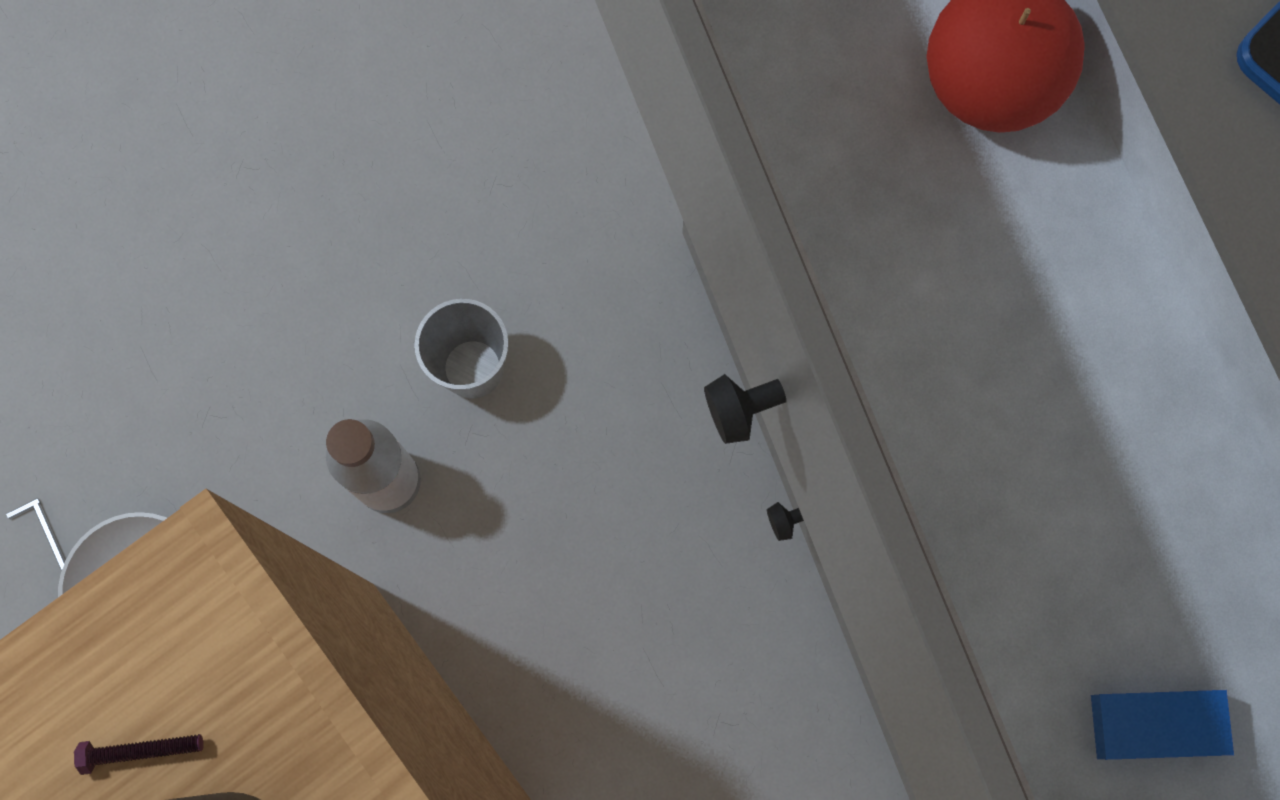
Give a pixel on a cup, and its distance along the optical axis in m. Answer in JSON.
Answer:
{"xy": [462, 347], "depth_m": 1.178}

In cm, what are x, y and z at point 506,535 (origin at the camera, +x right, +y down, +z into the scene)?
(-10.1, 10.2, 115.0)

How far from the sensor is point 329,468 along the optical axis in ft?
3.44

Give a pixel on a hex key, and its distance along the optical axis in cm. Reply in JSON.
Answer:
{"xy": [44, 525], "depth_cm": 114.8}

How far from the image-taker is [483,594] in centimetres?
114.1

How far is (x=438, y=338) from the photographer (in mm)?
1143

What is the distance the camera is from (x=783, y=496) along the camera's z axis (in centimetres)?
115.6

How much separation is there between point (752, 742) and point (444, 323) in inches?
15.09

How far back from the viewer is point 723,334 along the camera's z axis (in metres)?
1.17

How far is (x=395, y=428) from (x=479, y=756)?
0.29 meters

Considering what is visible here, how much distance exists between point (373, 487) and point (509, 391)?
0.543 ft

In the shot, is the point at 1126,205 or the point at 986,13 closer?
the point at 986,13

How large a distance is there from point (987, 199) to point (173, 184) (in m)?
0.75

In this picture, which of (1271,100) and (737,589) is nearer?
(1271,100)

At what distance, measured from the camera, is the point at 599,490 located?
45.58 inches

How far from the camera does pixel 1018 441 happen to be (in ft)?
2.18

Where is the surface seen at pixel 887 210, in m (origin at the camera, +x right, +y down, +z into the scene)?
(0.112, -0.086, 0.688)

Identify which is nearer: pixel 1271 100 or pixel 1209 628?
pixel 1271 100

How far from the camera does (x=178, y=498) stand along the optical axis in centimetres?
115.7
